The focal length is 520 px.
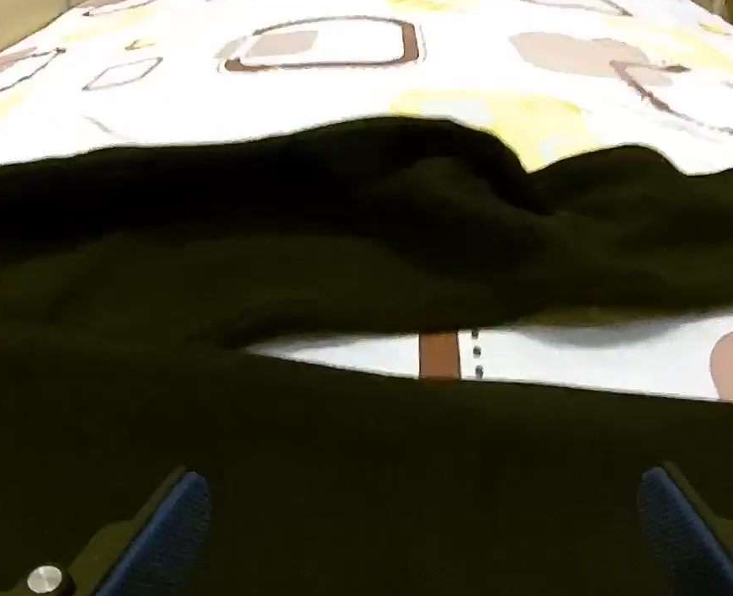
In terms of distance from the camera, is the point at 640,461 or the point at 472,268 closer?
the point at 640,461

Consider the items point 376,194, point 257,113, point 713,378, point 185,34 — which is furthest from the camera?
point 185,34

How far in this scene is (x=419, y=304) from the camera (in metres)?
0.25

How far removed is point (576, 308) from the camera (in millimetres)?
250

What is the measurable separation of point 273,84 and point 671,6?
1.08 m

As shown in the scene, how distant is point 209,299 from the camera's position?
257mm

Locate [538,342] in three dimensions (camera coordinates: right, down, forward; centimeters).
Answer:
(8.1, 2.1, 23.5)

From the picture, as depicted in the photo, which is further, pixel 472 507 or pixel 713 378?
pixel 713 378

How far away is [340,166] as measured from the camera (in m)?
0.28

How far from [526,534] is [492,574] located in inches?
0.75

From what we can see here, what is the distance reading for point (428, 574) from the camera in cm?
14.9

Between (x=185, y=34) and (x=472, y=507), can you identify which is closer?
(x=472, y=507)

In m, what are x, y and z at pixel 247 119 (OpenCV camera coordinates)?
(-0.109, -0.160, 0.441)

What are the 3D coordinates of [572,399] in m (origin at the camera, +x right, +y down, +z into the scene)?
(0.081, 0.040, 0.191)

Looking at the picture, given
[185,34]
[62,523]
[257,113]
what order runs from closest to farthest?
[62,523]
[257,113]
[185,34]

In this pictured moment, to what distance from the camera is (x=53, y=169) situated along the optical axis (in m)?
0.29

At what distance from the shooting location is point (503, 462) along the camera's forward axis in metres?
0.17

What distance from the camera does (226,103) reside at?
0.47 meters

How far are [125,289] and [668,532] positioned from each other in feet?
0.89

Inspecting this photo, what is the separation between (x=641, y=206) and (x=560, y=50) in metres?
0.41

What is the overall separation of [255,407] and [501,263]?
0.14 m

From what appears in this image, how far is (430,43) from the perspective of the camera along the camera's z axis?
59.6cm

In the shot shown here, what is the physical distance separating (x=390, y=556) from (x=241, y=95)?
461 mm
